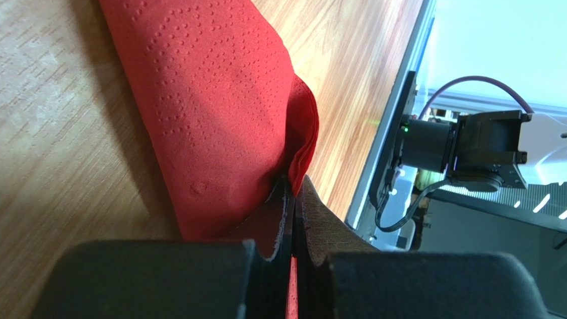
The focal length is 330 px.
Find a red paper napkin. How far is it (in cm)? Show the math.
Location: (227, 104)
Endpoints: (137, 101), (284, 48)
Apparent size = √((284 - 137)² + (101 - 48)²) = 156 px
True size ≈ 4.0 cm
Distance from the camera = focal length · true size / apparent size = 330 · 4.0 / 156 = 8.5 cm
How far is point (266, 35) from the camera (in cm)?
8.1
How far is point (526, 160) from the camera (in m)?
0.322
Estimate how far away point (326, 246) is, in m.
0.073
